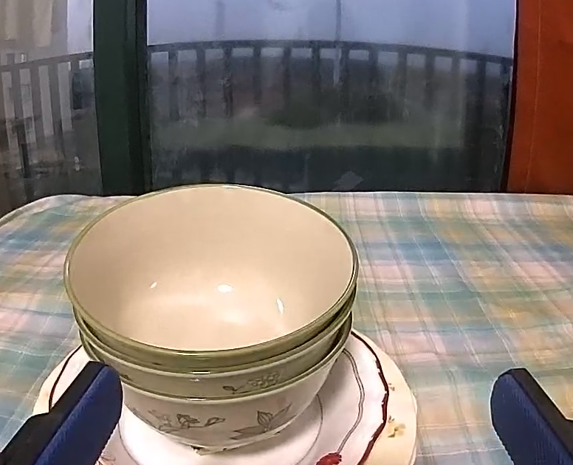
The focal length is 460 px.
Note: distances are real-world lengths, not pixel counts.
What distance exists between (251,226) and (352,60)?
2.067ft

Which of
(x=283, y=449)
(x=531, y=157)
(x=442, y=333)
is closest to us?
(x=283, y=449)

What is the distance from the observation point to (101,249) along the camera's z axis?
0.201m

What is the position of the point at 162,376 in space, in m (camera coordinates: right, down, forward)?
(-0.042, 0.049, 0.146)

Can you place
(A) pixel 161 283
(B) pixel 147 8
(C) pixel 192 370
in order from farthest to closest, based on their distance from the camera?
(B) pixel 147 8
(A) pixel 161 283
(C) pixel 192 370

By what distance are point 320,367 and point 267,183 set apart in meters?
0.719

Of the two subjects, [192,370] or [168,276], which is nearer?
[192,370]

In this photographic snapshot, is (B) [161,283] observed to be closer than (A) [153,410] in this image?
No

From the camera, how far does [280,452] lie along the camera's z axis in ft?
0.628

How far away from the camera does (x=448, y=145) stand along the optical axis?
2.692 ft

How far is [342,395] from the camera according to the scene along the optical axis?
0.730 ft

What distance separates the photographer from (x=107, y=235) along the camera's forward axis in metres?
0.207

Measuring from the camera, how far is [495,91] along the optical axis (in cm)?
77.2

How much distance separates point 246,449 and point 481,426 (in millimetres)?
153

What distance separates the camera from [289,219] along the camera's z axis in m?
0.230

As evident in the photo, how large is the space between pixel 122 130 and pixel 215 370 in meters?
0.712

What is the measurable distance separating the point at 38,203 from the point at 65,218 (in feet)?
0.337

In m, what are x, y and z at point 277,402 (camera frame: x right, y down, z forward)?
(-0.004, 0.063, 0.161)

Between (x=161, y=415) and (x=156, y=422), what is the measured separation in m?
0.010

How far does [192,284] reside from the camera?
22.9 centimetres

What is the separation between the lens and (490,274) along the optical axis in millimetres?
444

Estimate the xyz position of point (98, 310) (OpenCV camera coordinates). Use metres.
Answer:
(-0.080, 0.033, 0.180)
